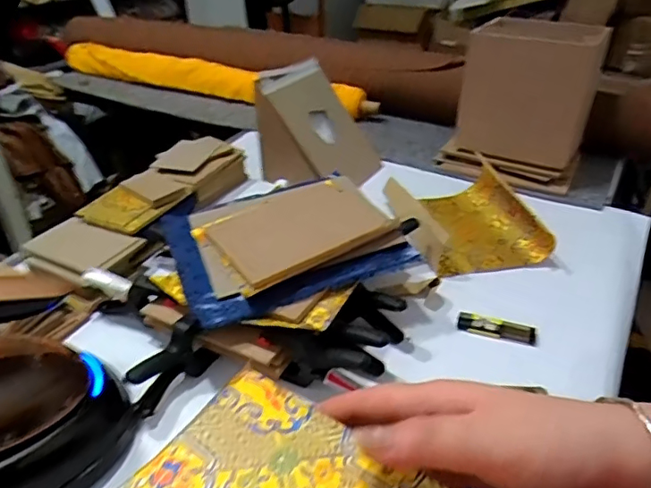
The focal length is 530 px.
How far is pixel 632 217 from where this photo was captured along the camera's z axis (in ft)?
2.502

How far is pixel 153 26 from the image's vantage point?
1.407 metres

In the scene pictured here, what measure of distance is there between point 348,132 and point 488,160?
0.234 metres

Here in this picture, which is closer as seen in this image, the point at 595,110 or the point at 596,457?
the point at 596,457

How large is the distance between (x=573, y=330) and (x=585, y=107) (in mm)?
536

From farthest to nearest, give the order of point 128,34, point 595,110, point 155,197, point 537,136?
point 128,34, point 537,136, point 595,110, point 155,197

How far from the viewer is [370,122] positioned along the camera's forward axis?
1051mm

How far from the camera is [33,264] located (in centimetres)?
64.5

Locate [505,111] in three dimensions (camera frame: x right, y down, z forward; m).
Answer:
(0.347, -0.256, 1.023)

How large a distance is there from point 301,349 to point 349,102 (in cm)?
66.0

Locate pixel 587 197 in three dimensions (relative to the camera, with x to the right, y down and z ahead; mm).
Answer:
(390, -70, 791)

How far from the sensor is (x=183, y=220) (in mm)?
636

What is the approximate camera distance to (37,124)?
1.771 meters

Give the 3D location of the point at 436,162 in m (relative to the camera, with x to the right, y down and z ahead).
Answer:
(0.188, -0.138, 0.896)

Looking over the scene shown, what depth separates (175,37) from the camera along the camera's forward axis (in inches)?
55.51

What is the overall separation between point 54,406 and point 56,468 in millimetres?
50

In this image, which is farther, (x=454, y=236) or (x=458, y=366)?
(x=454, y=236)

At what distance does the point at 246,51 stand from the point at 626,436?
1.296 meters

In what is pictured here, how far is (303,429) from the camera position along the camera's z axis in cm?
26.6

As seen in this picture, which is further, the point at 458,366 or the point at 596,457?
the point at 458,366

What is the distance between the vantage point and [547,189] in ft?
2.648

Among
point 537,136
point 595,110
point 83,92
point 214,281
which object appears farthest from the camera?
point 83,92

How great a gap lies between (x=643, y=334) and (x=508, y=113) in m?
0.876
